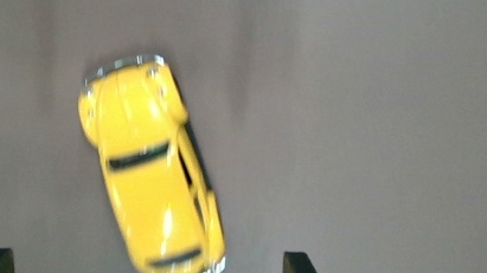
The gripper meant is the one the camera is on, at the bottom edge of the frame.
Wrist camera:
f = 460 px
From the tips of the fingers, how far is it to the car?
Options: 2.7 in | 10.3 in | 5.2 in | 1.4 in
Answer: 2.7 in
